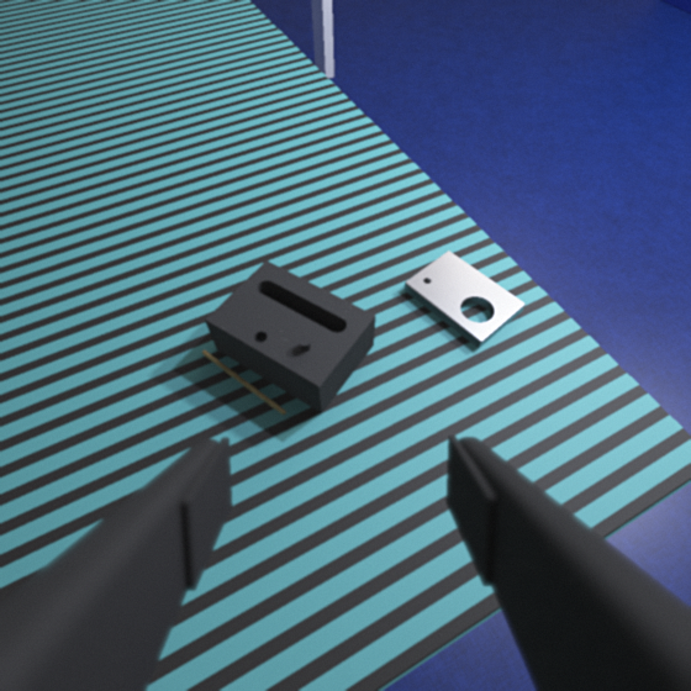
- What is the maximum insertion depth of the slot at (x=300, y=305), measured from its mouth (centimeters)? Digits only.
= 2.2
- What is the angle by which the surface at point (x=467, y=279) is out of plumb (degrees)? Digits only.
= 90
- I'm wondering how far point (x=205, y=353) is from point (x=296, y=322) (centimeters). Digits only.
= 7.6
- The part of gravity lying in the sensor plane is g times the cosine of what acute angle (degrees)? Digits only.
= 56
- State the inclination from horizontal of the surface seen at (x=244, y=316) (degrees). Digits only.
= 0
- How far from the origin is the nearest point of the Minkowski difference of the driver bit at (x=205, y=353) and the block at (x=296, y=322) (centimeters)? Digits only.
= 0.6
